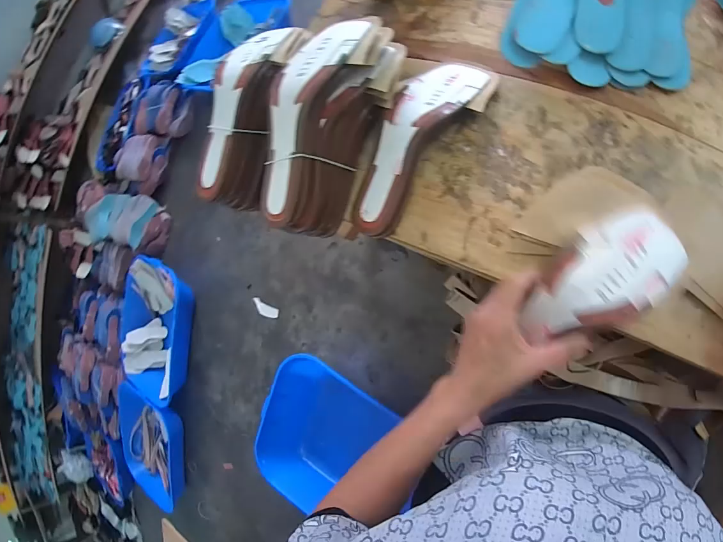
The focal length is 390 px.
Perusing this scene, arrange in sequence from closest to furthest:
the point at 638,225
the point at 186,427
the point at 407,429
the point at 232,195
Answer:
the point at 638,225 < the point at 407,429 < the point at 232,195 < the point at 186,427

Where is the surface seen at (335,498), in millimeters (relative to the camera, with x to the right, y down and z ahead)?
(-39, 221, 345)

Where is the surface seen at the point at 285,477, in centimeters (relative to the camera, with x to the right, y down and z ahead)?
(-32.2, 72.5, 128.0)

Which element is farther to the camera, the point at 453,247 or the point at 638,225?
the point at 453,247

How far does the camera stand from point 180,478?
177.8 centimetres

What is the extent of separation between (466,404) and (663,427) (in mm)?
264

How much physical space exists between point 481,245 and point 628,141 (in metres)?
0.202

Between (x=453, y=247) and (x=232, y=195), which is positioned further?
(x=232, y=195)

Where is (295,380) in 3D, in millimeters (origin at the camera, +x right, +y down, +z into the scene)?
(-237, 362, 1298)

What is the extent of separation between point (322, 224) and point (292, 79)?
0.582 ft

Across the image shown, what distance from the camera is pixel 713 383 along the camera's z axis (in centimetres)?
33.0

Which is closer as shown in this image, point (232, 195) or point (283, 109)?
point (283, 109)

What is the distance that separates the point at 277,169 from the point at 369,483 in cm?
32.8

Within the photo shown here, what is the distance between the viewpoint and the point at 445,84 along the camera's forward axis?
1.345 feet

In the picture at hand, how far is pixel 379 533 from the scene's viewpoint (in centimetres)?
24.0

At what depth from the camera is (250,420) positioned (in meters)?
1.600

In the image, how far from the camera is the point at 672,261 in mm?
247

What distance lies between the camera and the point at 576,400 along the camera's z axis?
394 mm

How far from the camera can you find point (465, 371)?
1.089ft

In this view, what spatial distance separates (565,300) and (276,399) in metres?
1.162

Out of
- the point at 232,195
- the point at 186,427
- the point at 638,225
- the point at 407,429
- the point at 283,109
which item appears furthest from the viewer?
the point at 186,427

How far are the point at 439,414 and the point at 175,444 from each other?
1929 mm

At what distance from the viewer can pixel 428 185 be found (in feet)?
1.439
